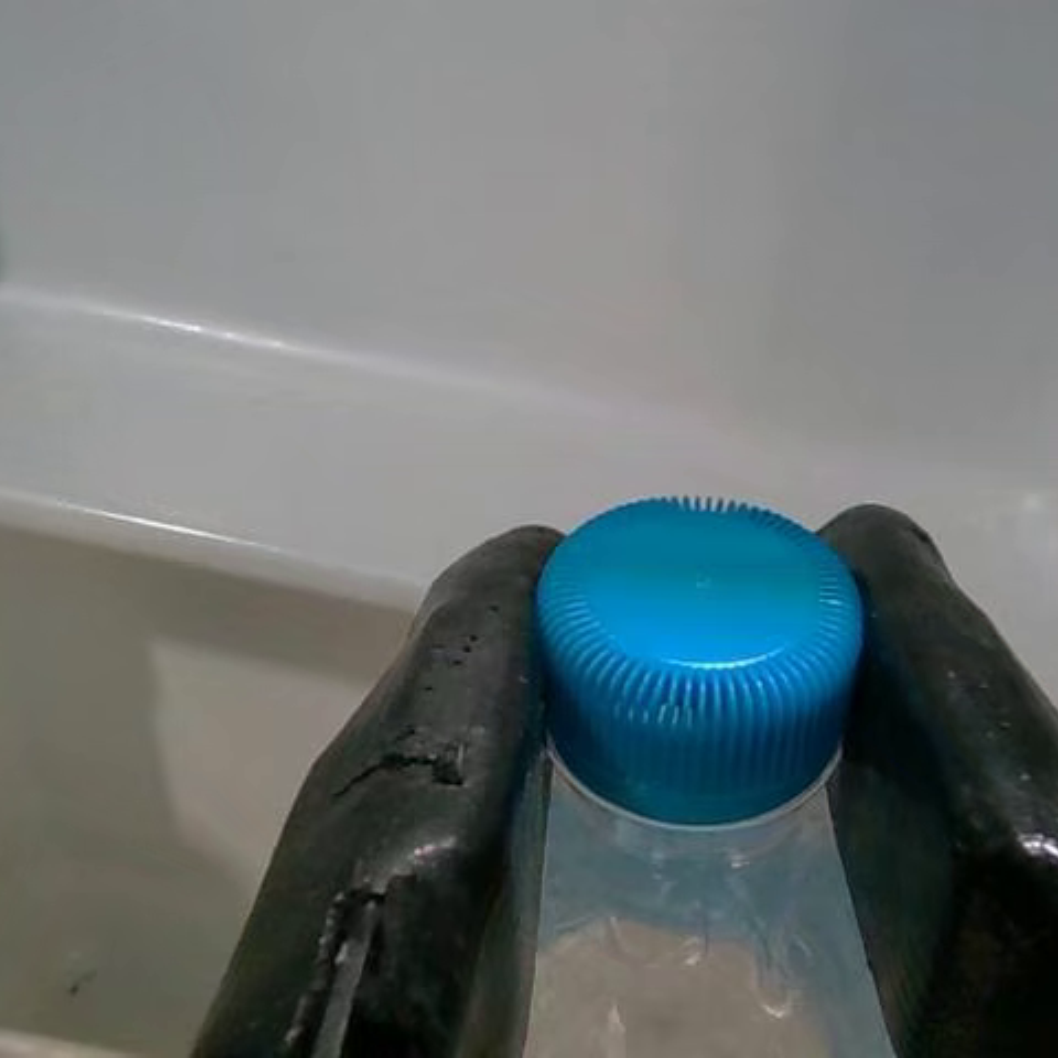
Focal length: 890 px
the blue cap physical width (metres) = 0.026
